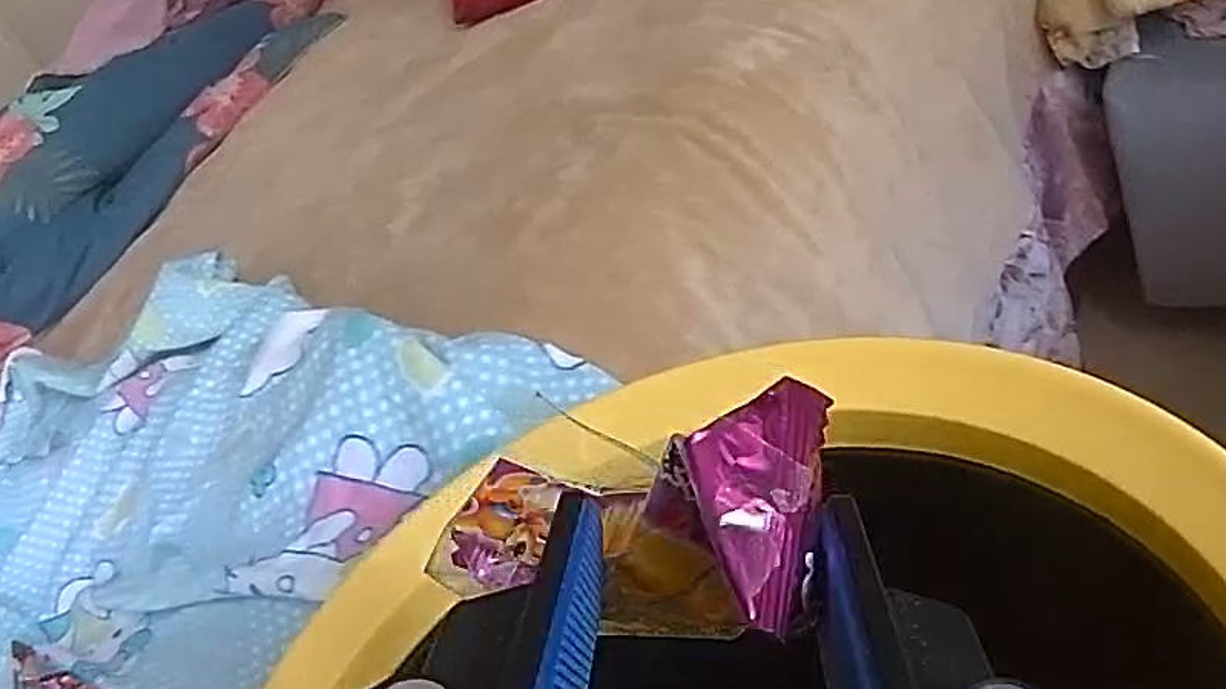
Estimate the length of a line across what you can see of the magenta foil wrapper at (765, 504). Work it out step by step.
True size ≈ 1.6 cm
Edge pixels: (695, 498), (815, 509)
Size in the image = √((815 - 695)² + (509 - 498)²) = 121 px
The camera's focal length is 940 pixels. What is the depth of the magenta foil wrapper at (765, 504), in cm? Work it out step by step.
Distance = focal length · true size / size in the image = 940 · 1.6 / 121 = 12.4 cm
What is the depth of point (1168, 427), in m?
0.17
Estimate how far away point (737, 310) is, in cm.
39.1
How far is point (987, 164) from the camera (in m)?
0.58
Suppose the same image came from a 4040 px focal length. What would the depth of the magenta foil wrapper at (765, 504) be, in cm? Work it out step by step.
Distance = focal length · true size / size in the image = 4040 · 1.6 / 121 = 53.4 cm
